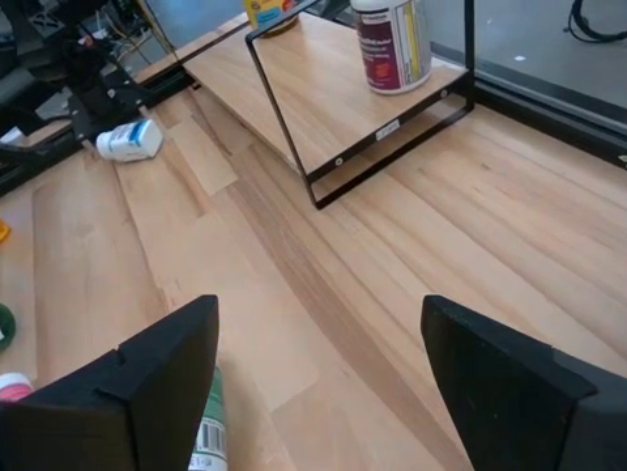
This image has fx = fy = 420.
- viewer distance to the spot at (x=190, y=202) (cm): 50
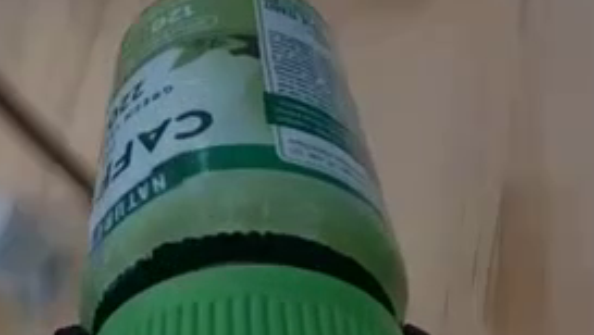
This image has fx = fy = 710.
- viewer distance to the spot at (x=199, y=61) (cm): 12
